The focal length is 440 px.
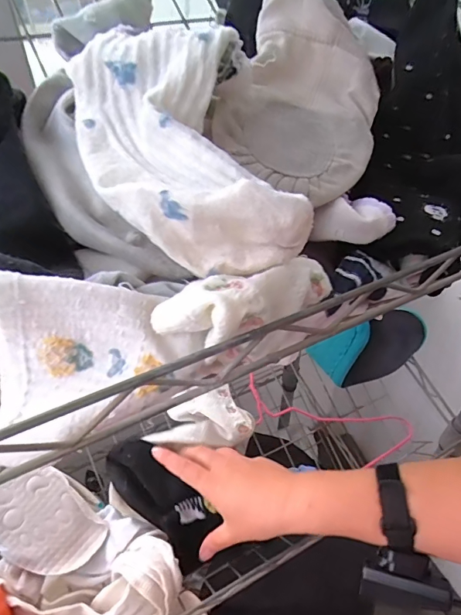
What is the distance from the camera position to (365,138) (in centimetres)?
27.8

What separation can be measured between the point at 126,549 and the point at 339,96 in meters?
0.447

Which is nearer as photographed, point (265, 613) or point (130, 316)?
point (130, 316)

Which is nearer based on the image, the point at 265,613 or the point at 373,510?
the point at 373,510

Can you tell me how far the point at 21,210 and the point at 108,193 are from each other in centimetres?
5.9

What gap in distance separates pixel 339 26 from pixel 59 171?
0.208 metres

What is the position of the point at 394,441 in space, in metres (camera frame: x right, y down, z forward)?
(0.232, 0.189, 0.602)

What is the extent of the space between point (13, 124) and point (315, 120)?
17.5 centimetres

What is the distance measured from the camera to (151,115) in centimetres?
21.0

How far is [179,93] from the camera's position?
8.48 inches

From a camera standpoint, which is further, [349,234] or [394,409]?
[394,409]

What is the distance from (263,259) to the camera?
20.5 cm

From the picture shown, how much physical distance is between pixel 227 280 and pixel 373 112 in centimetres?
18.4

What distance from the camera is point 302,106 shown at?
0.288 metres

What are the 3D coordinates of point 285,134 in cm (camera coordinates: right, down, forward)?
(3.3, -10.4, 26.7)

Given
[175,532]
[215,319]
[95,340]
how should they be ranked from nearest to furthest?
[215,319] < [95,340] < [175,532]

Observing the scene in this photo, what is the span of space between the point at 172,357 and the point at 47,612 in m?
0.368

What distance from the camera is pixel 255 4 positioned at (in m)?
0.301

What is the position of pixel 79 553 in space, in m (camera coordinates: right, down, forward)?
(-0.151, 0.247, 0.436)

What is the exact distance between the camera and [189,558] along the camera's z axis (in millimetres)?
445

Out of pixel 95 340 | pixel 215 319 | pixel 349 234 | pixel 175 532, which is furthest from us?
pixel 175 532

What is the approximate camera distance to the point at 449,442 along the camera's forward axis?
1.693 ft

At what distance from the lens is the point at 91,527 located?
1.477 ft
